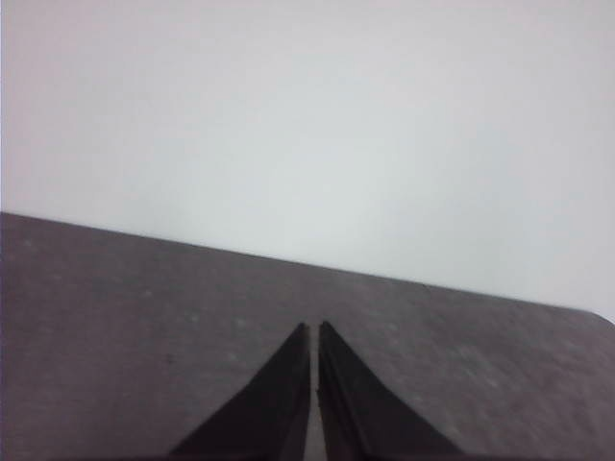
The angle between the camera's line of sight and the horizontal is 24°.
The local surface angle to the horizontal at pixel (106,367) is 0°.
